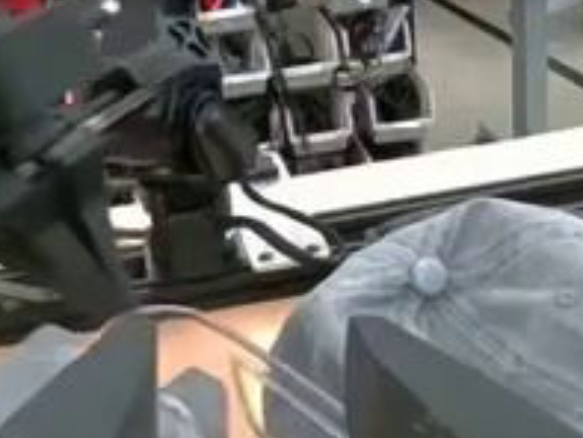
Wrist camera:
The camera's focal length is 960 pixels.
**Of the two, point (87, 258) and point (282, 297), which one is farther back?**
Point (282, 297)

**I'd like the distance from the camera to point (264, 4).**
215.0 centimetres

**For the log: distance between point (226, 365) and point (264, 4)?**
170.7 centimetres

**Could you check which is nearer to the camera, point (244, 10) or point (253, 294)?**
Point (253, 294)

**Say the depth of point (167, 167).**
55.4 centimetres

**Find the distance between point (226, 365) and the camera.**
54.1 centimetres

